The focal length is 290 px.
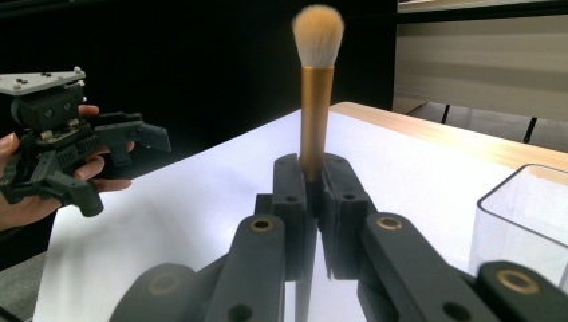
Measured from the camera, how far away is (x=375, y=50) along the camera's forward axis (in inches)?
49.01

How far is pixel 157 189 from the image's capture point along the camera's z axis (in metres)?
0.451

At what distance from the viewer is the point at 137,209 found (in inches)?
16.21

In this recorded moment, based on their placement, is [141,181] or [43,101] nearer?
[43,101]

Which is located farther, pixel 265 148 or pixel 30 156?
pixel 265 148

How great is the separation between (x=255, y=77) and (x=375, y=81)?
611mm

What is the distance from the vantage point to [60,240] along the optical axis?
0.383 metres

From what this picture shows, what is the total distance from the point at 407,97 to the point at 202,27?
1259mm

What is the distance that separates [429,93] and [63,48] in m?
1.574

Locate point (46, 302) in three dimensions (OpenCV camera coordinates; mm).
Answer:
(-242, 144, 295)

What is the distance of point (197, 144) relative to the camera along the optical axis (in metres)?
0.934

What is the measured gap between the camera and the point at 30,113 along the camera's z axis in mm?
259

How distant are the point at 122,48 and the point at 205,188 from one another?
0.554 metres

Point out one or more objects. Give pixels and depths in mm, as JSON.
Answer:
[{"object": "brush", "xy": [316, 81], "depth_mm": 81}]

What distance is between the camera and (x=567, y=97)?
3.671 ft

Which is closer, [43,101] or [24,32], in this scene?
[43,101]

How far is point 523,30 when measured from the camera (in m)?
1.134

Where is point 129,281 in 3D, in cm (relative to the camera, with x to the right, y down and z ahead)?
(-15.9, 12.4, 29.9)
